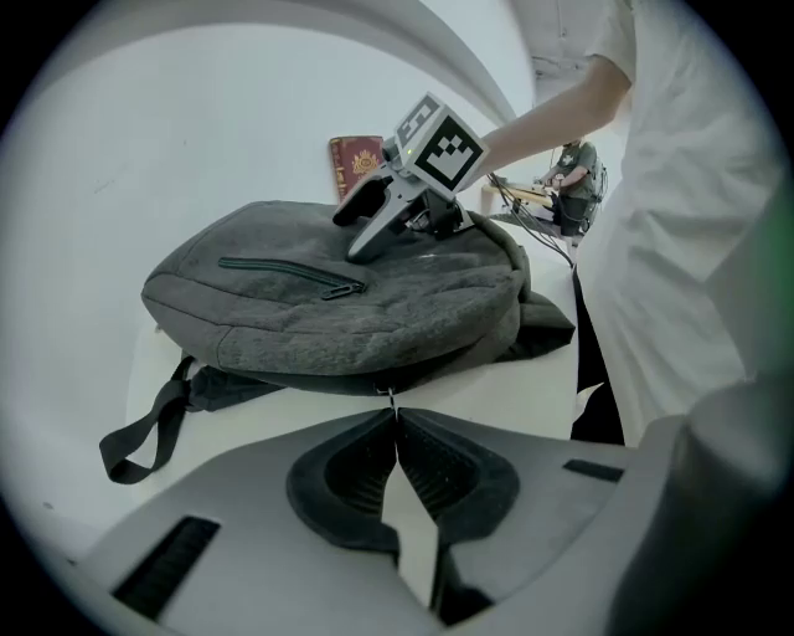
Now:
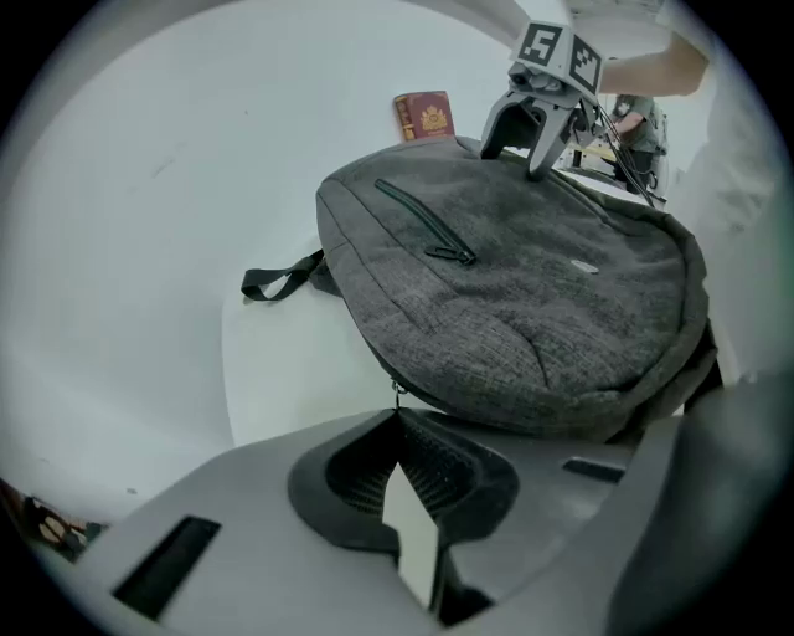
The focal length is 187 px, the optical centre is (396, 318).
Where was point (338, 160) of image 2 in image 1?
[263, 198]
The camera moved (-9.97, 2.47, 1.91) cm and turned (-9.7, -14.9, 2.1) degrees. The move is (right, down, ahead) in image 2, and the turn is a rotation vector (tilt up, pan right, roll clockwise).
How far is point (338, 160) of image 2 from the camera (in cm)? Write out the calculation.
In image 1: (263, 198)
Lens distortion: too large to triangulate
Depth ≈ 34.0 cm
